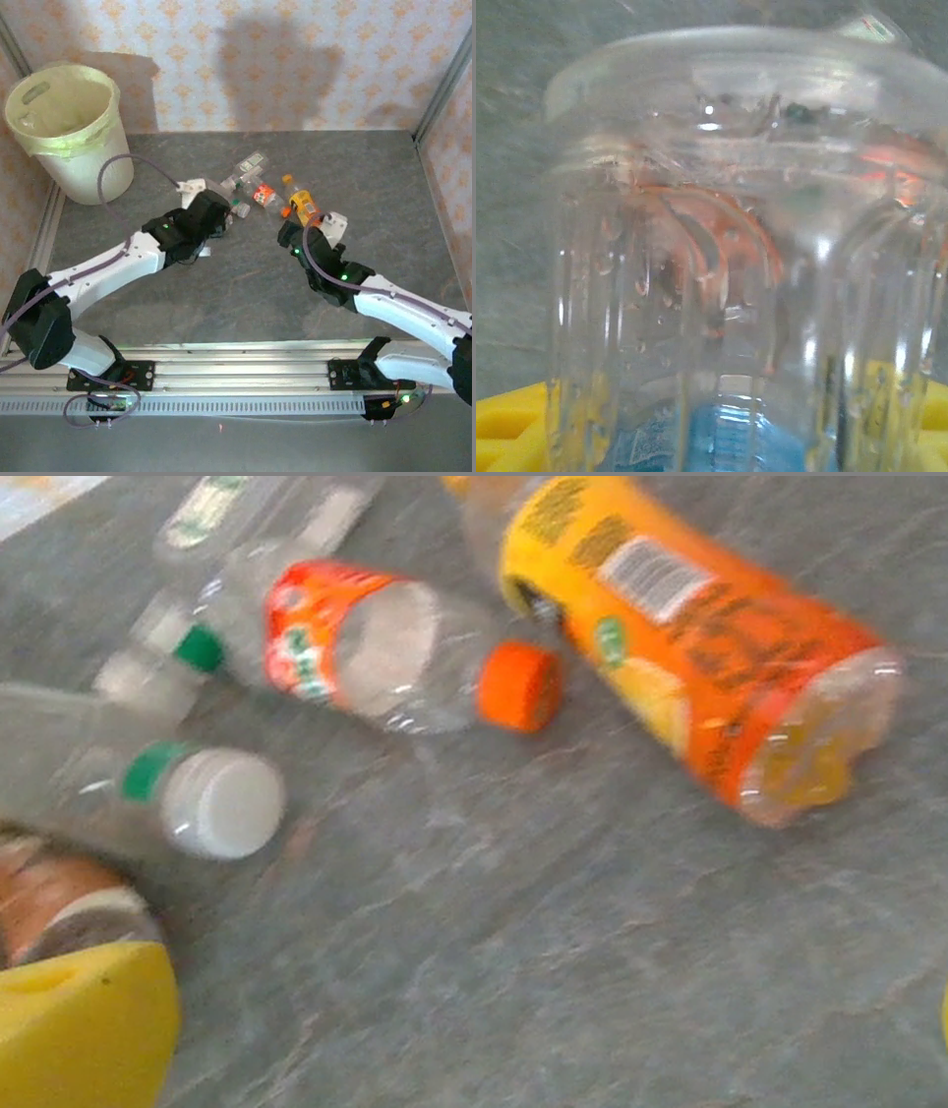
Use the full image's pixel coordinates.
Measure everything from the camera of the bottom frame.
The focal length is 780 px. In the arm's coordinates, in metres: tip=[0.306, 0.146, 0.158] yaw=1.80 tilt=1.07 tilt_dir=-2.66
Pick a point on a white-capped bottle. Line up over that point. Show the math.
White-capped bottle: at (105, 774)
Going straight down, the gripper lands at: (780, 1082)
Offset right in the picture ≈ -0.234 m
Offset up in the picture ≈ 0.111 m
Picture right, in the arm's axes = (cos(yaw), sin(yaw)) = (cos(1.80), sin(1.80)) = (-0.227, 0.974)
Picture up, in the arm's axes = (-sin(yaw), cos(yaw)) = (-0.974, -0.227)
Move = offset right * picture right + offset up * picture up = -0.234 * (-0.227, 0.974) + 0.111 * (-0.974, -0.227) = (-0.055, -0.253) m
New position = tip + move = (0.306, 0.146) + (-0.055, -0.253) = (0.251, -0.107) m
Length of the move = sqrt((-0.055)^2 + (-0.253)^2) = 0.259 m
Lined up before the move (within 0.02 m)? 0.259 >= 0.02, so no
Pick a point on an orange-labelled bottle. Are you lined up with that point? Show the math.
Orange-labelled bottle: at (679, 643)
Going straight down, the gripper lands at: (780, 1082)
Offset right in the picture ≈ -0.001 m
Offset up in the picture ≈ 0.104 m
Picture right, in the arm's axes = (cos(yaw), sin(yaw)) = (cos(1.80), sin(1.80)) = (-0.227, 0.974)
Picture up, in the arm's axes = (-sin(yaw), cos(yaw)) = (-0.974, -0.227)
Move = offset right * picture right + offset up * picture up = -0.001 * (-0.227, 0.974) + 0.104 * (-0.974, -0.227) = (-0.101, -0.025) m
New position = tip + move = (0.306, 0.146) + (-0.101, -0.025) = (0.205, 0.121) m
Length of the move = sqrt((-0.101)^2 + (-0.025)^2) = 0.104 m
Lined up (within 0.02 m)? 0.104 >= 0.02, so no
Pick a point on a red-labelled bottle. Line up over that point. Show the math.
Red-labelled bottle: at (383, 655)
Going straight down, the gripper lands at: (780, 1082)
Offset right in the picture ≈ -0.113 m
Offset up in the picture ≈ 0.139 m
Picture right, in the arm's axes = (cos(yaw), sin(yaw)) = (cos(1.80), sin(1.80)) = (-0.227, 0.974)
Picture up, in the arm's axes = (-sin(yaw), cos(yaw)) = (-0.974, -0.227)
Move = offset right * picture right + offset up * picture up = -0.113 * (-0.227, 0.974) + 0.139 * (-0.974, -0.227) = (-0.110, -0.142) m
New position = tip + move = (0.306, 0.146) + (-0.110, -0.142) = (0.196, 0.004) m
Length of the move = sqrt((-0.110)^2 + (-0.142)^2) = 0.180 m
Lined up before the move (within 0.02 m)? 0.180 >= 0.02, so no
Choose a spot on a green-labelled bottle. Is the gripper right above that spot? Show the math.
Green-labelled bottle: at (263, 476)
Going straight down, the gripper lands at: (780, 1082)
Offset right in the picture ≈ -0.181 m
Offset up in the picture ≈ 0.245 m
Picture right, in the arm's axes = (cos(yaw), sin(yaw)) = (cos(1.80), sin(1.80)) = (-0.227, 0.974)
Picture up, in the arm's axes = (-sin(yaw), cos(yaw)) = (-0.974, -0.227)
Move = offset right * picture right + offset up * picture up = -0.181 * (-0.227, 0.974) + 0.245 * (-0.974, -0.227) = (-0.198, -0.232) m
New position = tip + move = (0.306, 0.146) + (-0.198, -0.232) = (0.108, -0.086) m
Length of the move = sqrt((-0.198)^2 + (-0.232)^2) = 0.305 m
Lined up (within 0.02 m)? 0.305 >= 0.02, so no
